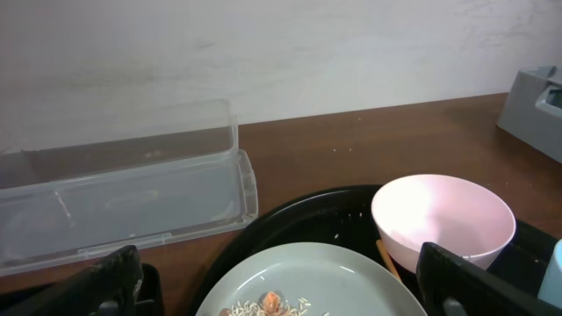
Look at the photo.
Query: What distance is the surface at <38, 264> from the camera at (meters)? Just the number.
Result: 0.310
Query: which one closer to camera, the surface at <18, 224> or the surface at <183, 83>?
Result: surface at <18, 224>
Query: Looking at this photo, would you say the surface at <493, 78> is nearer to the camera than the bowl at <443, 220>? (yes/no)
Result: No.
